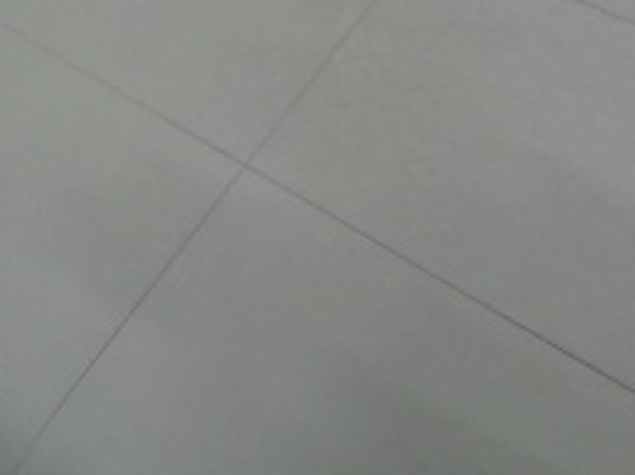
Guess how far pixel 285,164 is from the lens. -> Roughly 7 in from the viewpoint.
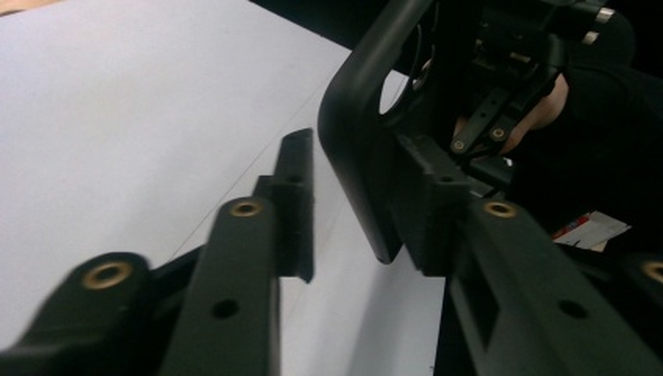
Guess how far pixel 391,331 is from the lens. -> Roughly 10 in from the viewpoint.
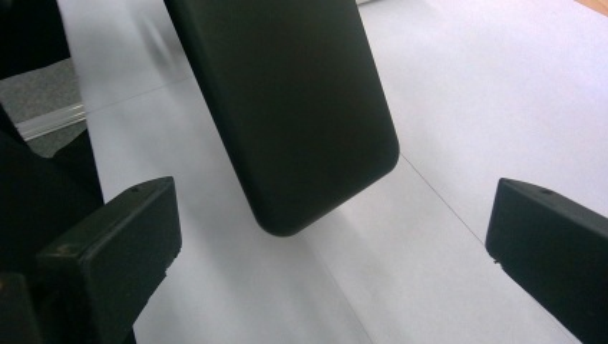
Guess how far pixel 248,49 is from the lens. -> Roughly 4 in from the viewpoint.
